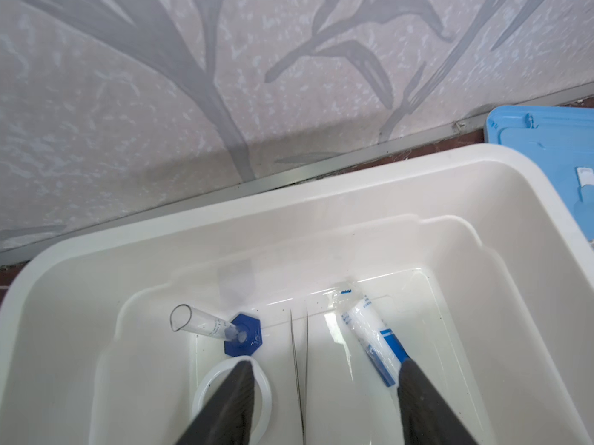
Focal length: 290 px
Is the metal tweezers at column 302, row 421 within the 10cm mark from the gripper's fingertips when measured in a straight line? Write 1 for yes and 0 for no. 0
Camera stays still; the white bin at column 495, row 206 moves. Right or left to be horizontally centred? Left
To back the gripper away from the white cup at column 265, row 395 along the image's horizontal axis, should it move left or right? Right
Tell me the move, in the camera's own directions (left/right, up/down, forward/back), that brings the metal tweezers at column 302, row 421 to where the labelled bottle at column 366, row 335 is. Right 6.1cm, up 7.6cm and forward 0.2cm
